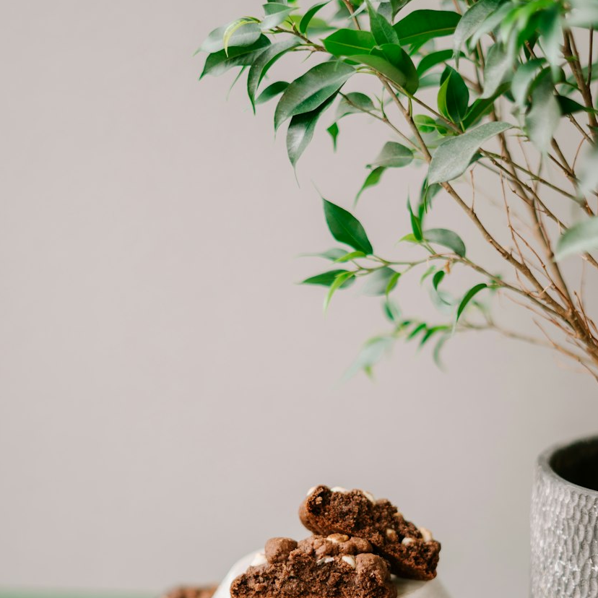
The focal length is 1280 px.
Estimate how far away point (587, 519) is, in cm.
65.8
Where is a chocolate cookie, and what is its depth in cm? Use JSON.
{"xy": [317, 573], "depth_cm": 68.9}
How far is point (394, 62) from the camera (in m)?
0.599
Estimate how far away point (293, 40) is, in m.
0.623
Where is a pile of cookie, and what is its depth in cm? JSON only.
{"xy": [341, 554], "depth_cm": 69.1}
